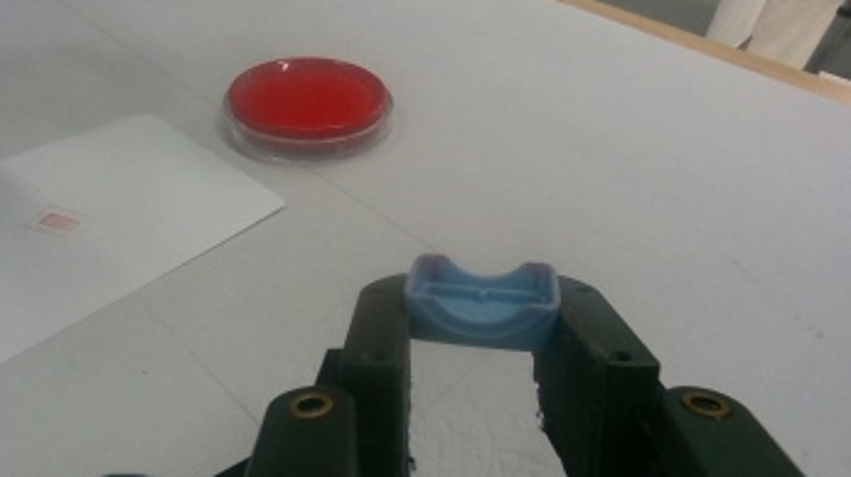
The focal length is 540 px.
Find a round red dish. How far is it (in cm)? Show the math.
Pixel: (311, 104)
Opposite edges: (230, 110), (389, 98)
Apparent span = √((389 - 230)² + (110 - 98)²) = 159 px
Physical span ≈ 7.4 cm
Distance = focal length · physical span / apparent span = 540 · 7.4 / 159 = 25.1 cm
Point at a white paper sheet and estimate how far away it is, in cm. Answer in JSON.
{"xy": [43, 234], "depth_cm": 19.7}
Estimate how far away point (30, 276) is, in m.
0.18
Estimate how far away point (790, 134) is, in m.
0.30
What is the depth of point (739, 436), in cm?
6.1
